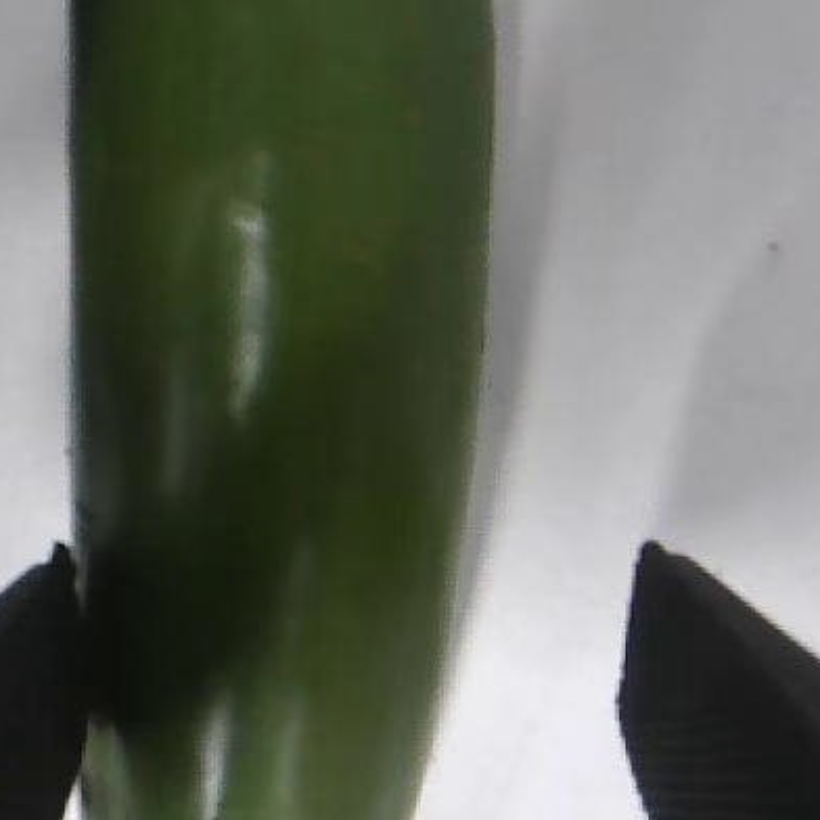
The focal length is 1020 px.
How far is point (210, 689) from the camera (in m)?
0.109
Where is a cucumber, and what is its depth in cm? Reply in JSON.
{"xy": [279, 369], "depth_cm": 10.0}
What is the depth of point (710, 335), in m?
0.135
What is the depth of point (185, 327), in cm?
9.9
